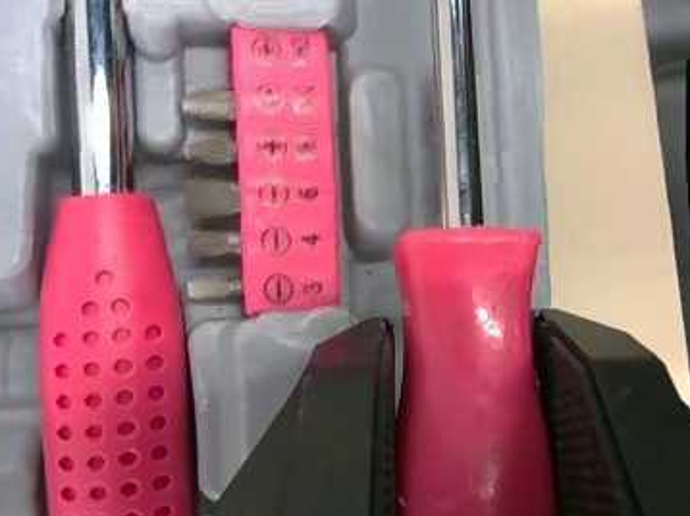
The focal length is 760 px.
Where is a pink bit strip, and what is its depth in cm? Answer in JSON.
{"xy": [268, 170], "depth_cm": 12.1}
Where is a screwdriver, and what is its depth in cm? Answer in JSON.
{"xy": [467, 449], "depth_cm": 8.5}
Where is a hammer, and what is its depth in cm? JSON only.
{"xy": [103, 335], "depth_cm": 11.3}
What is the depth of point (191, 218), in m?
0.12
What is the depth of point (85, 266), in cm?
11.4
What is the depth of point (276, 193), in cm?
12.1
